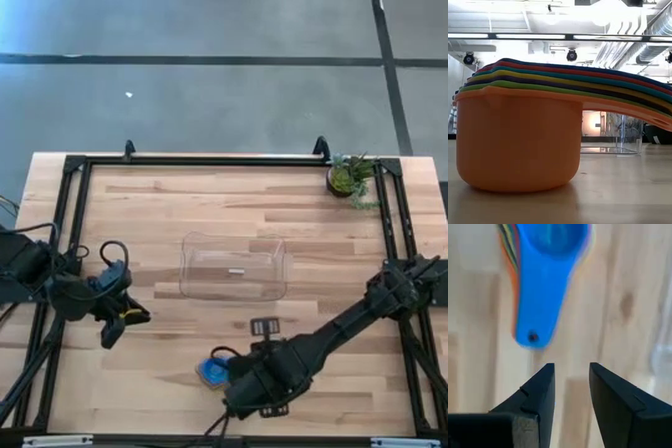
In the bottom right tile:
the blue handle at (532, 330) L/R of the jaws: left
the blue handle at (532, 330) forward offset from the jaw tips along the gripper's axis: 72 millimeters
